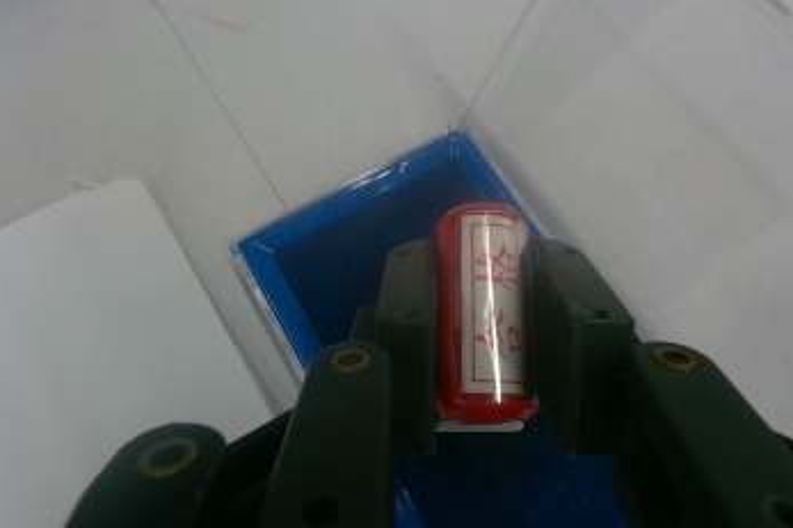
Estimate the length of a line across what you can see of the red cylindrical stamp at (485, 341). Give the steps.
Real size ≈ 4.0 cm
Opposite edges: (483, 204), (487, 421)
Apparent size = √((487 − 483)² + (421 − 204)²) = 217 px
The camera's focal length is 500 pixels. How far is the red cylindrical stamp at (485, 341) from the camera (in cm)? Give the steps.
Depth = focal length × real size / apparent size = 500 × 4.0 / 217 = 9.2 cm
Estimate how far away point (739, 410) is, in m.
0.059
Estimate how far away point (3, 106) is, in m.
0.180
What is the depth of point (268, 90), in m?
0.189
